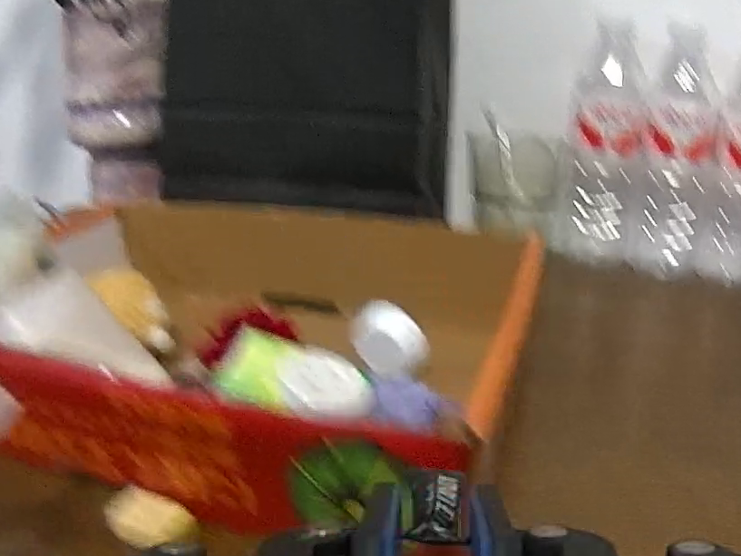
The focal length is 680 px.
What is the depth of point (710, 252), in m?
0.570
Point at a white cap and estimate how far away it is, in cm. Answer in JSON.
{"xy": [394, 346], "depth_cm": 37.5}
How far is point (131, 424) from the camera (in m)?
0.253
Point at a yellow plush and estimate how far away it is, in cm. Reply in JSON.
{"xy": [126, 289], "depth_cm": 37.8}
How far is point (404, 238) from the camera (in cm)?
43.8
